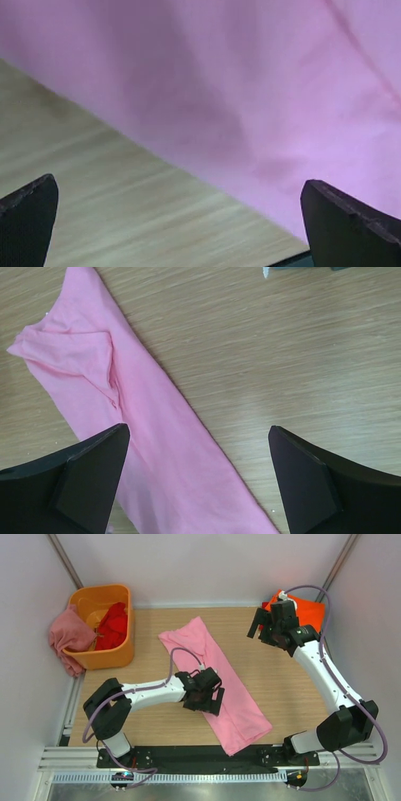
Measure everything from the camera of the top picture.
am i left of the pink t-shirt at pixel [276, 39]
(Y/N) Y
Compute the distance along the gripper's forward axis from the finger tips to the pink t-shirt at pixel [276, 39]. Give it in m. About 0.05 m along the axis.
